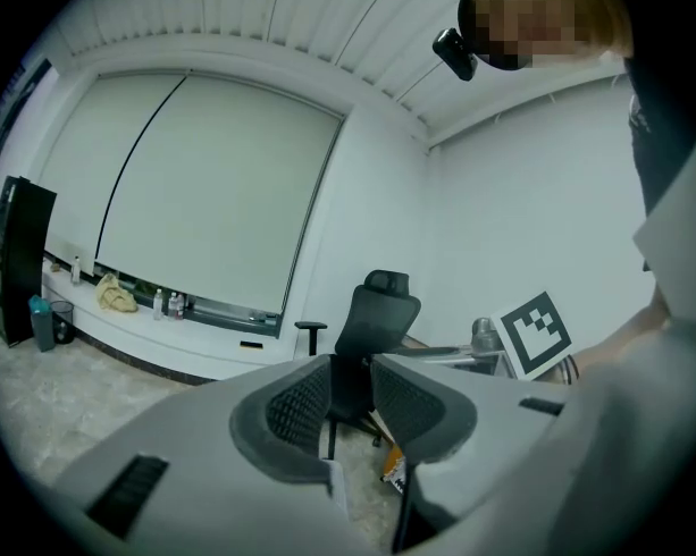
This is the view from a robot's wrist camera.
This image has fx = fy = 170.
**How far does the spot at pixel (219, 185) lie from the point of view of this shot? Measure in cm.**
about 98.5 cm

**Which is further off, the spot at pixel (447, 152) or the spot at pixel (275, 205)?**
the spot at pixel (447, 152)

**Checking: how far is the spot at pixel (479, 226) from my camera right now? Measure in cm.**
about 107.3 cm

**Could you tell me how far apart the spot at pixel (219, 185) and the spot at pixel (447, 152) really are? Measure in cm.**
about 216.9 cm

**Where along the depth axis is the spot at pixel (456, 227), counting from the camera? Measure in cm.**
about 125.3 cm

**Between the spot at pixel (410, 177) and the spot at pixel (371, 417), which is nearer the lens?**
the spot at pixel (371, 417)

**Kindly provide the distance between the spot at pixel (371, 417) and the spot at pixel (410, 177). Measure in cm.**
about 205.6 cm

